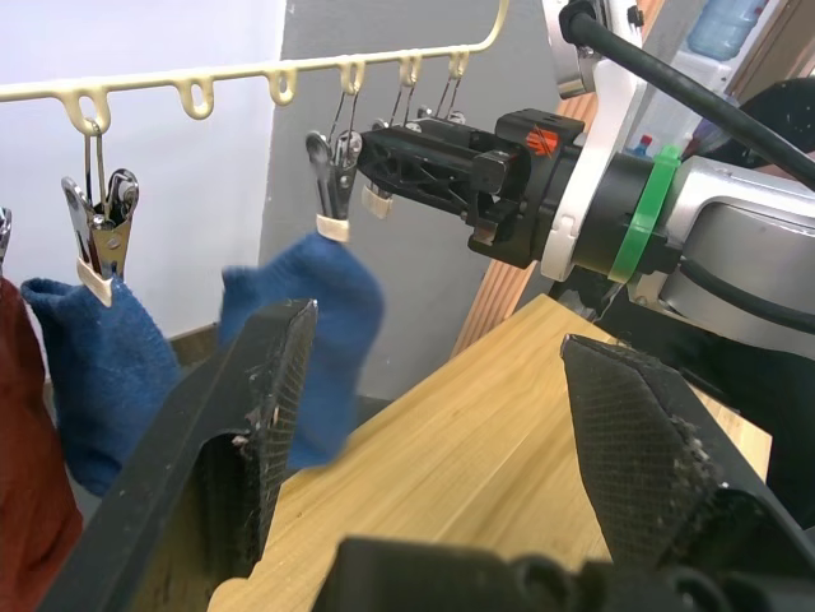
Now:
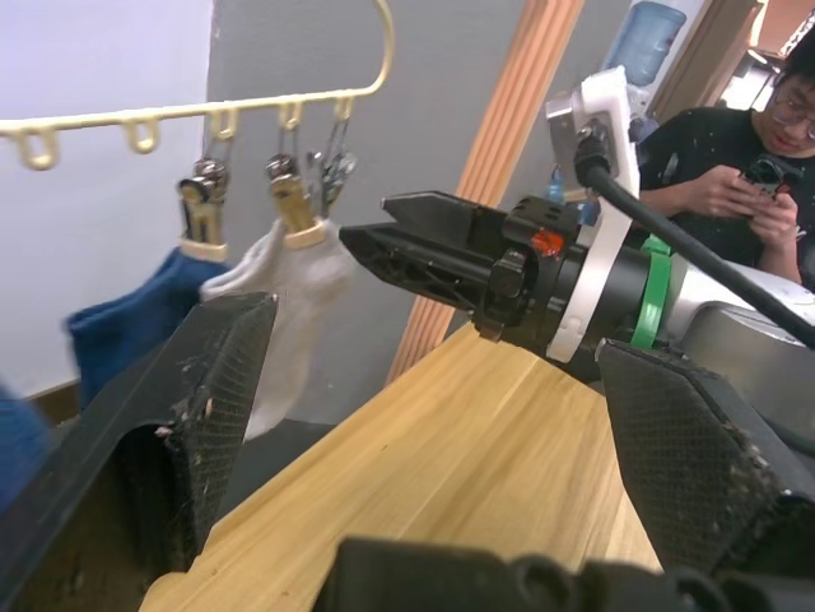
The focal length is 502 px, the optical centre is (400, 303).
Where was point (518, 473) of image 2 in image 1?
hidden
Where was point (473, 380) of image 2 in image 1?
[544, 353]
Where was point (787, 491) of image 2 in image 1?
on the gripper
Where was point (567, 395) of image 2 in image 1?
hidden
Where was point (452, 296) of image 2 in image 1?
moved
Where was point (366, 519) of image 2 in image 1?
[440, 479]
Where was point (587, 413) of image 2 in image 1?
hidden
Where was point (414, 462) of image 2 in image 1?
[486, 428]
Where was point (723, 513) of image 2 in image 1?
on the gripper
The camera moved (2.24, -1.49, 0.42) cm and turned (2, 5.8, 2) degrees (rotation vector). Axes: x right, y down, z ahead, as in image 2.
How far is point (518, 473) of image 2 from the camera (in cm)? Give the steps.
Match in image 1: hidden, so can't triangulate
Depth by eye ≈ 43.0 cm
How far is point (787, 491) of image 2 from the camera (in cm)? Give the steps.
Match in image 1: it moves with the camera, so can't triangulate
Depth by eye ≈ 5.9 cm
